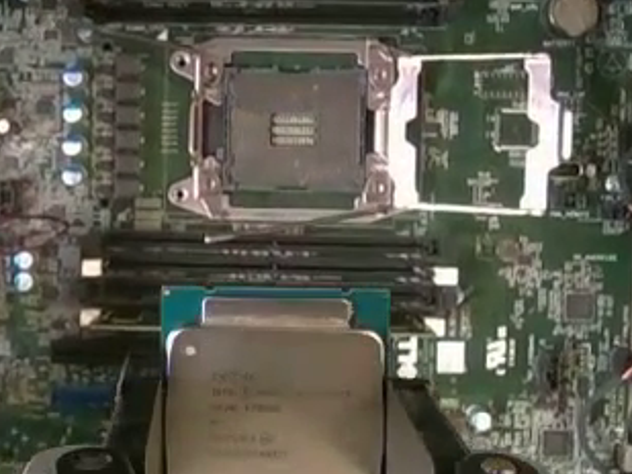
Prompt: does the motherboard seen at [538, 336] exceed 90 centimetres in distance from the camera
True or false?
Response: false

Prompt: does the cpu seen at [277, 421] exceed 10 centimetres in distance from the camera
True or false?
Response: true

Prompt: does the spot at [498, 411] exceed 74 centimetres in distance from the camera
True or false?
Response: false

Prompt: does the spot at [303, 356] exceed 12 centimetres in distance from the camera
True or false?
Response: true

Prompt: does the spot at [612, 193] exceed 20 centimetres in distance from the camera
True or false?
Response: true

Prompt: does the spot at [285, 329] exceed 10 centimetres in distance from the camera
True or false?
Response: true

